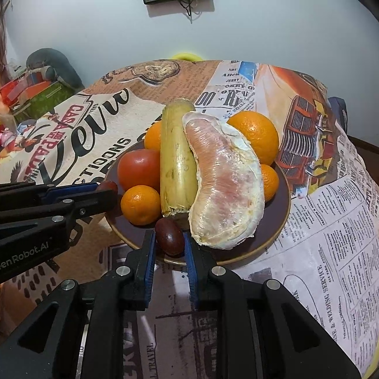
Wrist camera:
- Camera distance of the spot at pixel (55, 192)?
1) 75 millimetres
2) 118 millimetres
- 2)
- Could you tell me how far apart the pomelo wedge near (225, 180) and the spot at pixel (194, 329) really are?
1) 24 millimetres
2) 11 millimetres
3) 110 millimetres
4) 51 millimetres
- 3)
- Determine whether the spot at pixel (190, 183) or the spot at pixel (94, 238) is closer to the camera.
1) the spot at pixel (94, 238)
2) the spot at pixel (190, 183)
- 2)
- The pomelo wedge near (225, 180) or the spot at pixel (245, 303): which one is farther away from the camera?
1) the pomelo wedge near (225, 180)
2) the spot at pixel (245, 303)
- 1)
